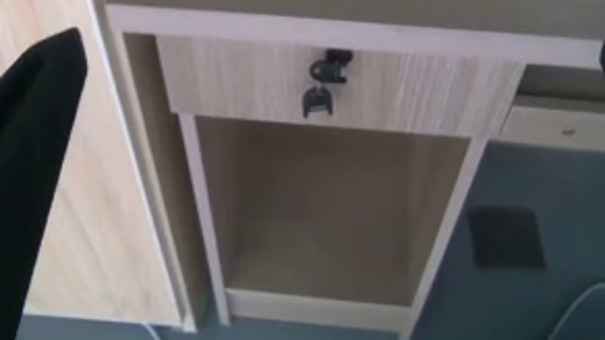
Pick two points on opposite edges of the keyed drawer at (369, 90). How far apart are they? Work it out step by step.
Actual size ≈ 28.9 cm
Edge pixels: (164, 74), (504, 101)
Size in the image = √((504 − 164)² + (101 − 74)²) = 341 px
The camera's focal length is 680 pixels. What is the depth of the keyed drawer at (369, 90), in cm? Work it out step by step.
Depth = focal length × actual size / size in the image = 680 × 28.9 / 341 = 57.6 cm
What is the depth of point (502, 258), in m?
1.138
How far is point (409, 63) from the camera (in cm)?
53.8
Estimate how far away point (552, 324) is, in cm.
107.9
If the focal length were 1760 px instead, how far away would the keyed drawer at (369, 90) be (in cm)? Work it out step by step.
Depth = focal length × actual size / size in the image = 1760 × 28.9 / 341 = 149.2 cm
